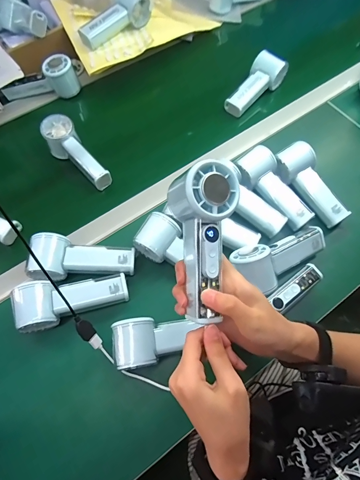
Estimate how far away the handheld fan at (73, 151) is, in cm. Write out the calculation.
Edges: (47, 116), (102, 190)
Real size ~ 16.3 cm
Size in pixels = sqrt((102 - 47)**2 + (190 - 116)**2) = 92 px
Focal length ~ 300 px
Distance from the camera = focal length * real size / size in pixels = 300 * 16.3 / 92 = 53.2 cm
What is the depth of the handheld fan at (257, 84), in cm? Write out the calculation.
Edges: (277, 57), (234, 117)
Real size ~ 14.7 cm
Size in pixels = sqrt((277 - 234)**2 + (117 - 57)**2) = 74 px
Distance from the camera = focal length * real size / size in pixels = 300 * 14.7 / 74 = 59.6 cm
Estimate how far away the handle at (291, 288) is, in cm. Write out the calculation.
Edges: (273, 307), (318, 269)
Real size ~ 8.2 cm
Size in pixels = sqrt((318 - 273)**2 + (307 - 269)**2) = 59 px
Distance from the camera = focal length * real size / size in pixels = 300 * 8.2 / 59 = 41.7 cm
